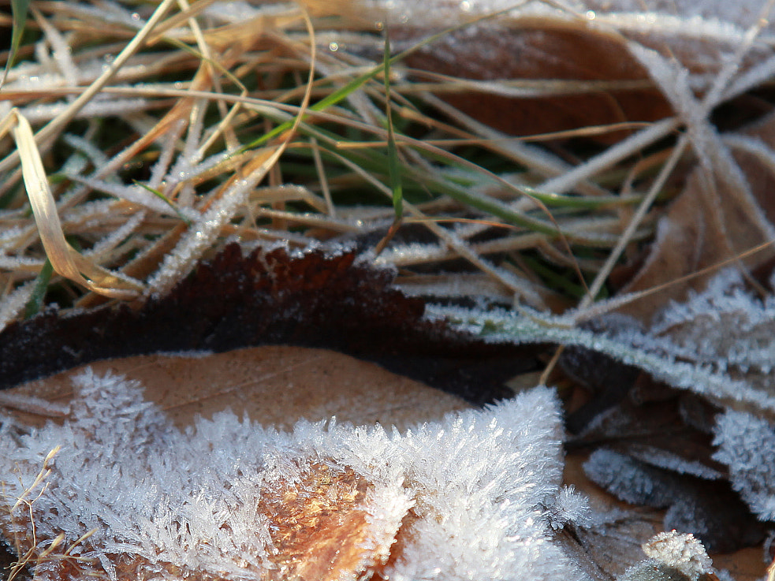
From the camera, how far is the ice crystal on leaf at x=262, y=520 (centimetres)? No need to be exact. 11 cm
